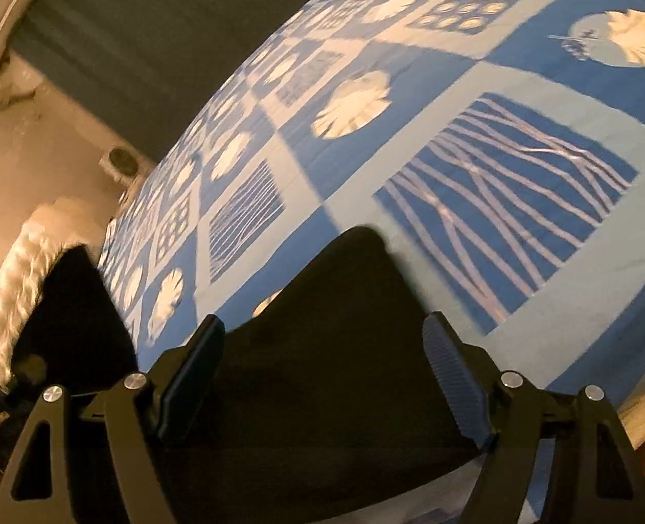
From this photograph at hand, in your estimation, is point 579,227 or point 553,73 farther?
point 553,73

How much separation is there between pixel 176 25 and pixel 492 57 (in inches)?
116.71

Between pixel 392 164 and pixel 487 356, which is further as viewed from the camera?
pixel 392 164

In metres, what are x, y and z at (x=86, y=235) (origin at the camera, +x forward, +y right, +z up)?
(1.404, -1.329, 0.122)

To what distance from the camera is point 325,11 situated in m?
0.710

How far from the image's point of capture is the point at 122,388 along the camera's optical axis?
0.067 meters

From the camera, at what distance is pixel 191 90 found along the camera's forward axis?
241.0 cm

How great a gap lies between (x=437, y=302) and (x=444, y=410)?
6.5 cm

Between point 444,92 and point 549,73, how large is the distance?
0.106 meters

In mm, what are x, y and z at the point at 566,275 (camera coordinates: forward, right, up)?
(131, 130, -10)

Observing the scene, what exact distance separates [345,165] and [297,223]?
7.6 cm

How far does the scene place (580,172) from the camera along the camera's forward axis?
0.140m

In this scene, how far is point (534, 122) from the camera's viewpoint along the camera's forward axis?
17.5cm

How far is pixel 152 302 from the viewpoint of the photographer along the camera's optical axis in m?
0.507

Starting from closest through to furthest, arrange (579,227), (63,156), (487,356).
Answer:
(487,356) < (579,227) < (63,156)

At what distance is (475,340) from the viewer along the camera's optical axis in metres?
0.155

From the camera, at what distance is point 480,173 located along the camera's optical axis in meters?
0.195

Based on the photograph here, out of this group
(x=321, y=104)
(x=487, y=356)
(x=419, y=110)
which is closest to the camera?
(x=487, y=356)

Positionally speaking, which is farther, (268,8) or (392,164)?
(268,8)

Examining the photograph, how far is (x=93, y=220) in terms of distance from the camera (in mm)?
1518

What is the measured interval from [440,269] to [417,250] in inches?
0.95

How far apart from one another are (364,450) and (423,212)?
0.535 ft

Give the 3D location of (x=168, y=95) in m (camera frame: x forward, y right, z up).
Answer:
(2.353, -1.434, 1.505)
